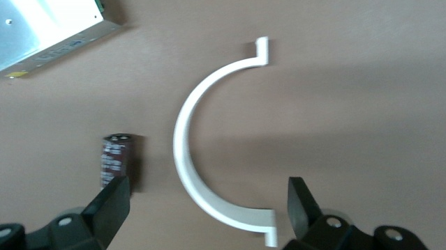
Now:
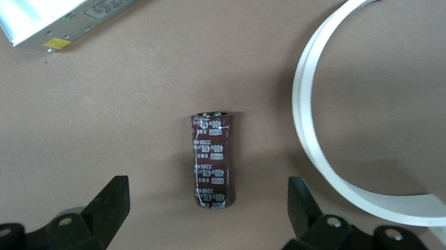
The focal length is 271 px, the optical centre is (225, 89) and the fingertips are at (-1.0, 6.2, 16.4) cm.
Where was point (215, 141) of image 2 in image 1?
[116, 158]
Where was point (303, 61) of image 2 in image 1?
[182, 109]
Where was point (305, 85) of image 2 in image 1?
[179, 127]
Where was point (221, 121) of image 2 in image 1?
[121, 145]
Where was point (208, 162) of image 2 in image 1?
[109, 171]
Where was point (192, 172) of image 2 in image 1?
[100, 176]
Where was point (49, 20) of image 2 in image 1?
[6, 65]
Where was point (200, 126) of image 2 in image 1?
[106, 146]
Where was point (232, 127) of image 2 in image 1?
[133, 148]
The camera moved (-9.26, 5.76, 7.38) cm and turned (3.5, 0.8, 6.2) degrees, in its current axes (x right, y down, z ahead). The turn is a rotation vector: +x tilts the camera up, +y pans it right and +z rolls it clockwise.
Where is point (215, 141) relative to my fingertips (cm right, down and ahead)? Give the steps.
Same point in image 1: (116, 158)
Lens distortion: small
With the camera's turn undone = (116, 158) rotated by (-3.5, -0.8, -6.2) degrees = (119, 188)
Shift in x = 119 − 215 = -96 px
Pixels from centre = 119 − 225 = -106 px
Depth = (focal length × move right − pixels from centre × move ahead) ÷ shift = (271 × (-9.26) − (-106) × 7.38) ÷ (-96) = (-2509.46 − (-782.28)) ÷ (-96) = -1727.18 ÷ (-96) = 18.0 cm
Right of the camera = (x − centre x) × depth ÷ focal length = (215 − 225) × 18.0 ÷ 271 = -0.7 cm
Down from the camera = (y − centre y) × depth ÷ focal length = (141 − 89) × 18.0 ÷ 271 = 3.5 cm
From the fingertips = (right, down, depth) − fingertips = (-0.7, 3.5, 18.0) − (-1.0, 6.2, 16.4) = (0.3, -2.7, 1.6) cm
If I closed now, would that point be between the fingertips? no
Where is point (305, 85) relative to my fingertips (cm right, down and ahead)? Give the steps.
Same point in image 1: (179, 127)
Lens distortion: small
With the camera's turn undone = (179, 127) rotated by (-3.5, -0.8, -6.2) degrees = (180, 149)
Shift in x = 180 − 305 = -125 px
Pixels from centre = 180 − 225 = -45 px
Depth = (focal length × move right − pixels from centre × move ahead) ÷ shift = (271 × (-9.26) − (-45) × 7.38) ÷ (-125) = (-2509.46 − (-332.1)) ÷ (-125) = -2177.36 ÷ (-125) = 17.4 cm
Right of the camera = (x − centre x) × depth ÷ focal length = (305 − 225) × 17.4 ÷ 271 = 5.1 cm
Down from the camera = (y − centre y) × depth ÷ focal length = (85 − 89) × 17.4 ÷ 271 = -0.3 cm
From the fingertips = (right, down, depth) − fingertips = (5.1, -0.3, 17.4) − (-1.0, 6.2, 16.4) = (6.1, -6.5, 1.0) cm
If I closed now, would that point be between the fingertips? no
